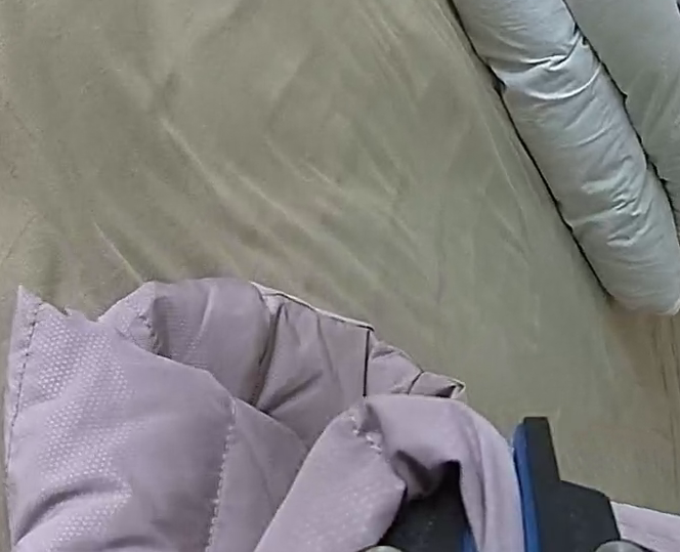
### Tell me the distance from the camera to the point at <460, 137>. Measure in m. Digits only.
0.58

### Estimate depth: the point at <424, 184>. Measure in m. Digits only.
0.49

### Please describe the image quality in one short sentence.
The image is somewhat soft and lacks fine detail.

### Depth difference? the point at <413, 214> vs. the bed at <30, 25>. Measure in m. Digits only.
0.26

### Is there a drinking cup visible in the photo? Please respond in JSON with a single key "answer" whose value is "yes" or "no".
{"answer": "no"}

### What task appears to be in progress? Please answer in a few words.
Handling or folding a quilted garment

